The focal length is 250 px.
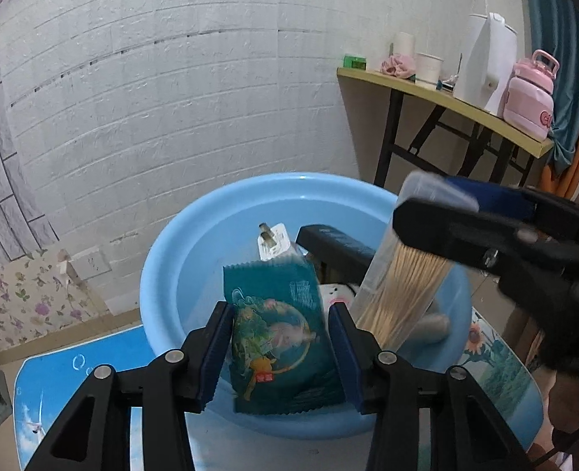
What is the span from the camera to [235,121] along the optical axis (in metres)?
0.586

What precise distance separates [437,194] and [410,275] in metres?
0.042

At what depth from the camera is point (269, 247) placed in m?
0.193

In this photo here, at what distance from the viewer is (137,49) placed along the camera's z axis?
1.154 ft

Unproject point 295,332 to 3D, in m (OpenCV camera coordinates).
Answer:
(0.003, 0.045, 0.110)

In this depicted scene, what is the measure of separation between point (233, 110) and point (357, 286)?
562 mm

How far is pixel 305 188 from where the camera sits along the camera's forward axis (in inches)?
10.89

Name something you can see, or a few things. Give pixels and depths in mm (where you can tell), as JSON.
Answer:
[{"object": "light blue basin", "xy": [163, 280], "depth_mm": 168}, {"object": "low table", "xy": [72, 375]}, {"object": "white kettle", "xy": [487, 62]}, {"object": "pink bottle", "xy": [531, 95]}, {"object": "side table", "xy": [442, 95], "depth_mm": 391}, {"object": "small sealed pack", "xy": [279, 341], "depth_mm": 106}]

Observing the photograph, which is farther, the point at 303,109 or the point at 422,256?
the point at 303,109

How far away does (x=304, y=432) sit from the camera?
3.48 inches

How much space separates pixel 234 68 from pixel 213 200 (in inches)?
17.63

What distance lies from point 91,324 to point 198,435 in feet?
2.781

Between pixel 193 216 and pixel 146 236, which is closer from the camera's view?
pixel 193 216

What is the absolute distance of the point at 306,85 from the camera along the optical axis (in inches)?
24.18

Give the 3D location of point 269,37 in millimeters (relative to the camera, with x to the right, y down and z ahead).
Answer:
(-43, -488, 479)

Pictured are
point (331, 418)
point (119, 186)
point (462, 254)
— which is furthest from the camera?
point (119, 186)

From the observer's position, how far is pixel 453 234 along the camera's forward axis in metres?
0.068

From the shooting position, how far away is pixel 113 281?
651 mm
